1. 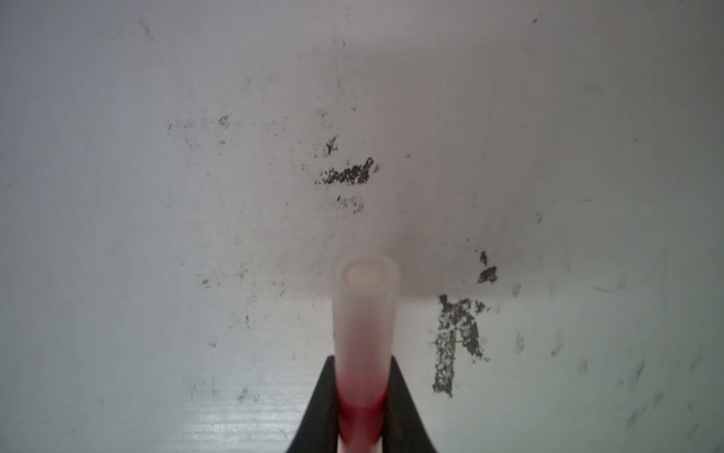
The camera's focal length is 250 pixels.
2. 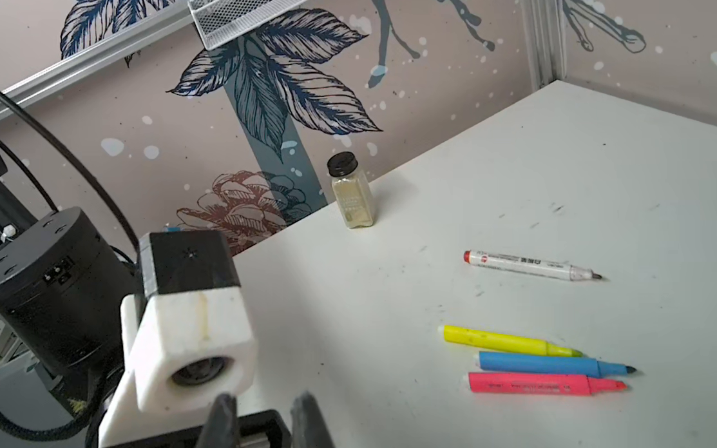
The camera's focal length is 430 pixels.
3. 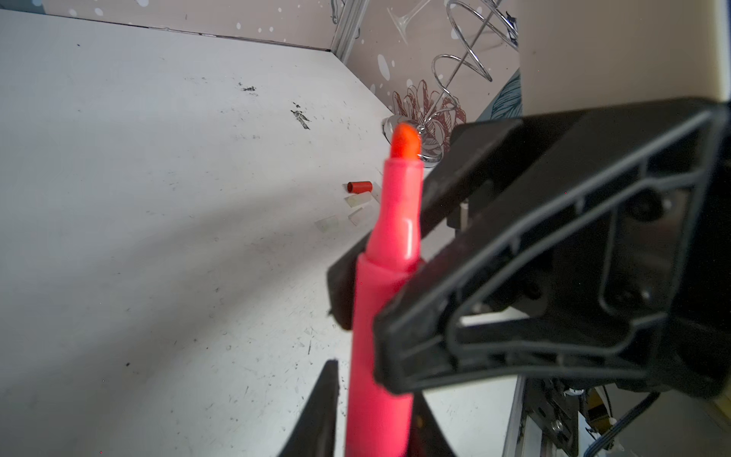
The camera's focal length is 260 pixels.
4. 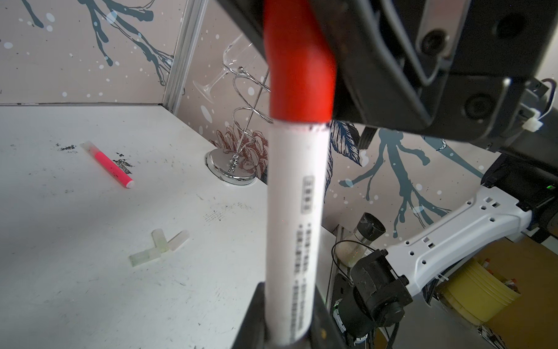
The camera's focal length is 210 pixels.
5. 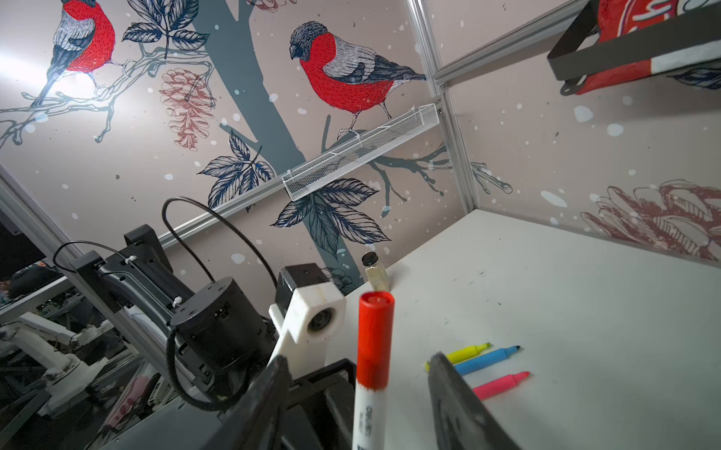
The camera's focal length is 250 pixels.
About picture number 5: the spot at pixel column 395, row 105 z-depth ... 763 millimetres.
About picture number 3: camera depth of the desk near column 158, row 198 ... 252 millimetres.
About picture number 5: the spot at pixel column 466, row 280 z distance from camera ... 599 millimetres.
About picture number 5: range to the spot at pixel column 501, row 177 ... 750 millimetres.
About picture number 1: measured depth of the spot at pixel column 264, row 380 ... 126 millimetres.
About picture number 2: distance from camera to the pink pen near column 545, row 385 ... 440 millimetres.
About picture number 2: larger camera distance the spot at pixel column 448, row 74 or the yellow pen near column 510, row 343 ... The spot at pixel column 448, row 74.
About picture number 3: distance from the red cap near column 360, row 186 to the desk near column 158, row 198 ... 241 millimetres.
